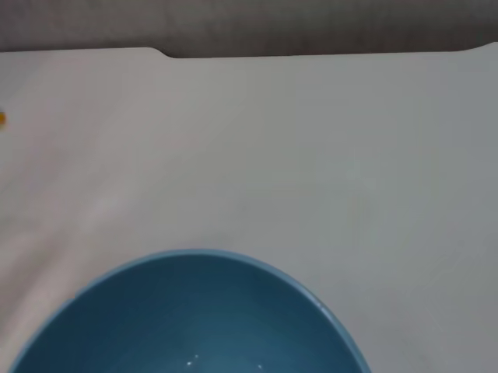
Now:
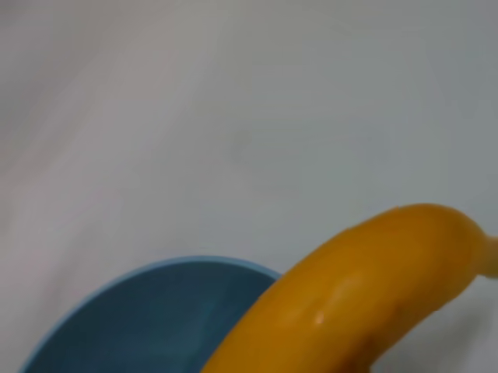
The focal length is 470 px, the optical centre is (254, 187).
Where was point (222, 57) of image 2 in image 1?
[183, 131]
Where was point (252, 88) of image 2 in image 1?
[207, 156]
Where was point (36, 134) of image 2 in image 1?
[22, 204]
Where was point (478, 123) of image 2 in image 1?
[388, 177]
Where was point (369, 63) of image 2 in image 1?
[303, 131]
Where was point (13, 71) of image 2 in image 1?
[3, 150]
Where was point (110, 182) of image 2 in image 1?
[84, 241]
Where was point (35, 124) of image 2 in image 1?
[21, 195]
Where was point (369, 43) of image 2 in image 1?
[303, 114]
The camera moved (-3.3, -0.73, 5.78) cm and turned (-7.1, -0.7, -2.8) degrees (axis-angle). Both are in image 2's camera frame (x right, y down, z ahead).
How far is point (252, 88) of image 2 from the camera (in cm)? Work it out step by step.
Same point in image 1: (207, 156)
Lens distortion: small
Without the rotation = (207, 156) rotated by (7.1, 0.7, 2.8) degrees = (215, 95)
Parallax in x = 215 - 252 = -37 px
Pixels from centre = 215 - 254 = -39 px
Depth = (focal length * move right - pixels from centre * move ahead) / parallax = (470 * (-3.3) - (-39) * 5.78) / (-37) = (-1551 - (-225.42)) / (-37) = -1325.58 / (-37) = 35.8 cm
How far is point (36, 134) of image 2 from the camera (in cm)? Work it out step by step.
Same point in image 1: (22, 204)
Lens distortion: small
Without the rotation = (22, 204) rotated by (7.1, 0.7, 2.8) degrees = (29, 135)
Parallax in x = 29 - 36 = -7 px, too small to triangulate
Estimated depth: about 37.6 cm
